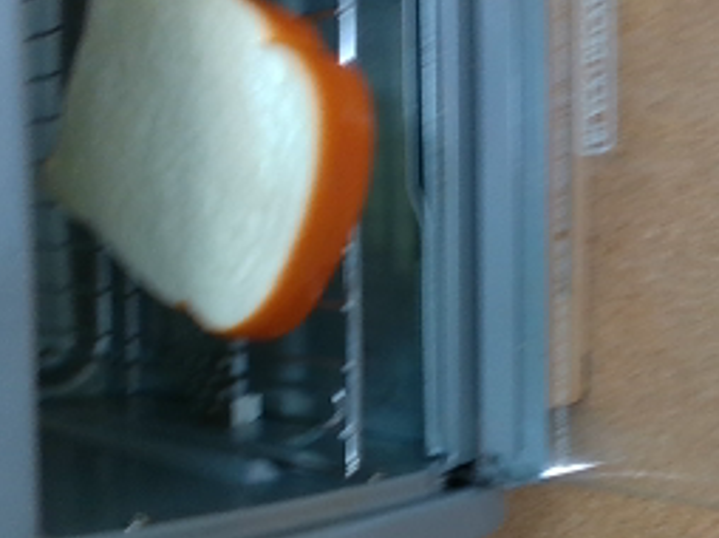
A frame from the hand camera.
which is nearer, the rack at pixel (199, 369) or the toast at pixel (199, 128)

toast

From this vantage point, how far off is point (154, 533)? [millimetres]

222

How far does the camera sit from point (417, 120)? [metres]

0.301

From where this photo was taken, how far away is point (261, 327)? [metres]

0.263

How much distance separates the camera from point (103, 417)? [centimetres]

37.1

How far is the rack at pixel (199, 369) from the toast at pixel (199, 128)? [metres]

0.132

